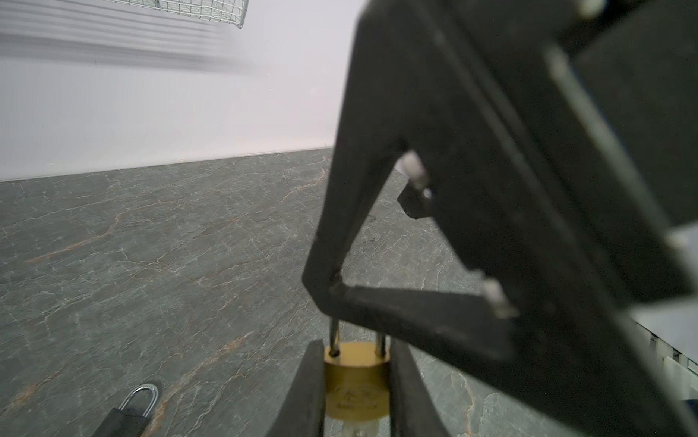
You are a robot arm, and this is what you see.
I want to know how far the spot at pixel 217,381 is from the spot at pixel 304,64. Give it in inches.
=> 24.4
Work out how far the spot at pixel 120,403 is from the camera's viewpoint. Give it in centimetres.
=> 23.5
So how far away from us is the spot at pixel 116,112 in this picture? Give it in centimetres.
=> 45.7
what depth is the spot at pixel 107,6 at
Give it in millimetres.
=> 391
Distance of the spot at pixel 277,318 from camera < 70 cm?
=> Yes.
